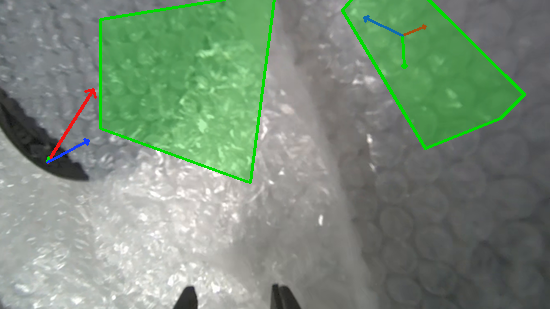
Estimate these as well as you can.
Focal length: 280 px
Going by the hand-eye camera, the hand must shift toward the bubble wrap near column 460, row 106 up.
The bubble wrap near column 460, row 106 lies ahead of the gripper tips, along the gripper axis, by 0.9 centimetres.
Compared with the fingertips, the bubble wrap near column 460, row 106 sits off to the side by 5.7 centimetres right.
